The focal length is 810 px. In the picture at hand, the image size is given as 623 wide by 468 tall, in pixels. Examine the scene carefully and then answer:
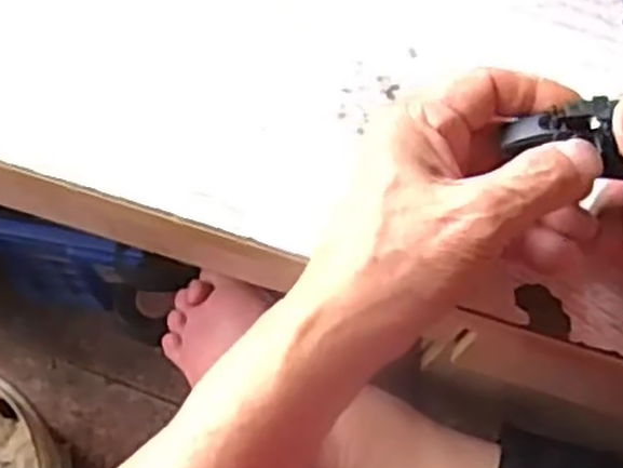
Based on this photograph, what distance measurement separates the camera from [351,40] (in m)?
0.416

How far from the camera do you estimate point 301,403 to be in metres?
0.305

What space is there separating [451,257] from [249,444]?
10.0 centimetres

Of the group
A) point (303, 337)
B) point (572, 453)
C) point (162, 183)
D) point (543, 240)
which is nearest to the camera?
point (303, 337)

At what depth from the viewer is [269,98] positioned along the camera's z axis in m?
0.405

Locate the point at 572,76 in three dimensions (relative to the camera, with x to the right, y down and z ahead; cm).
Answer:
(12.8, -7.9, 41.0)

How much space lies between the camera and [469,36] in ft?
1.379

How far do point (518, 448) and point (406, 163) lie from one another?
12.32 inches

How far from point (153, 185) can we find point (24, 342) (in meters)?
0.816

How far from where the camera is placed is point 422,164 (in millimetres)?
314

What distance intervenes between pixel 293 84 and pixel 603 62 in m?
0.155

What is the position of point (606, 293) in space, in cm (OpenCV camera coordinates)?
(12.9, 2.5, 38.0)

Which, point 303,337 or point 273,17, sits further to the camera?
point 273,17

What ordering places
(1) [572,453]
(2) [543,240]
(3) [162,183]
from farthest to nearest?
(1) [572,453]
(3) [162,183]
(2) [543,240]

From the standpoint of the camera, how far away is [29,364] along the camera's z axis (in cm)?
111.5

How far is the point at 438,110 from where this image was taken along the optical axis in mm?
320

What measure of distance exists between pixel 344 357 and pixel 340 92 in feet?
0.507

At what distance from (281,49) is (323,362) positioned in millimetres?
183

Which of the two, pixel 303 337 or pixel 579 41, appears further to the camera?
pixel 579 41

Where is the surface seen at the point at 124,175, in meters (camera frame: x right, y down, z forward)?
(-0.091, -0.028, 0.387)

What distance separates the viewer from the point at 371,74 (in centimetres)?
41.1

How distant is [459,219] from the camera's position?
0.297m

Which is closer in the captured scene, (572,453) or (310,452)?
(310,452)
